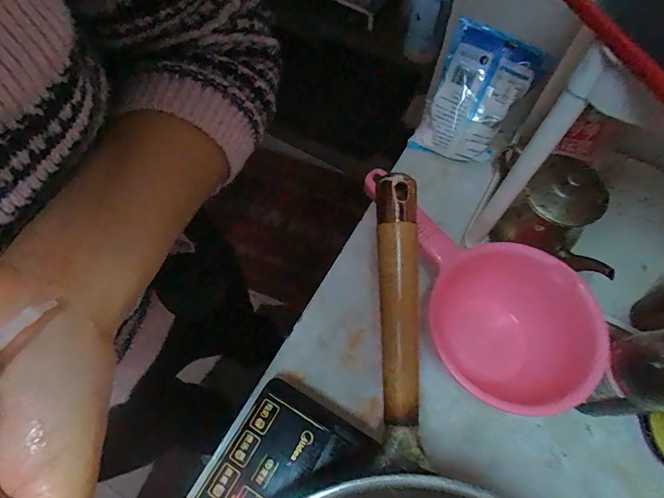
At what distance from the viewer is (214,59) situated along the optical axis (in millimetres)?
224

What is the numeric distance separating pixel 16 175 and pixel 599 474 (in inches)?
21.17

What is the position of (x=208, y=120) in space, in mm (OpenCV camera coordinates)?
(-64, -67, 213)

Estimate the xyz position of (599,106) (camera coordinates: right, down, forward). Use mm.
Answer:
(175, -93, 269)

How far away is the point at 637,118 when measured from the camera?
25.5 centimetres

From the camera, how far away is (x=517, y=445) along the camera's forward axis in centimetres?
43.5

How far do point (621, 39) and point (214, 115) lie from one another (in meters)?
0.230

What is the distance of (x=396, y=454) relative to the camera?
297 millimetres

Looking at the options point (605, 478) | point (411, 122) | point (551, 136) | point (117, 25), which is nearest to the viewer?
point (117, 25)

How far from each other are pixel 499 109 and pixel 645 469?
16.79 inches

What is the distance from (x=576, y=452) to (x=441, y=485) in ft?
0.758

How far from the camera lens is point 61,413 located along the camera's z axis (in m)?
0.121

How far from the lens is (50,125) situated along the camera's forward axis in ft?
0.504

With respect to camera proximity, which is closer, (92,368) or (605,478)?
(92,368)

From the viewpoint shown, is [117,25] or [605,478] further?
[605,478]

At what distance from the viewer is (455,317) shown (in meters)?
0.466

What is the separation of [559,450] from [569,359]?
0.311ft

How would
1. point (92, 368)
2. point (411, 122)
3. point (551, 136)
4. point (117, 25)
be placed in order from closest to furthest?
point (92, 368) → point (117, 25) → point (551, 136) → point (411, 122)

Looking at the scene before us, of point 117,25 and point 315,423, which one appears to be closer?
point 117,25

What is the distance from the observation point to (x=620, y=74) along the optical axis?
23.8 cm

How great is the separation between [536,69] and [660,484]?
0.456m

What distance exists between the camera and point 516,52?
489mm

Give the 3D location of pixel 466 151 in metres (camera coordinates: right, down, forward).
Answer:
(0.182, -0.132, 0.557)
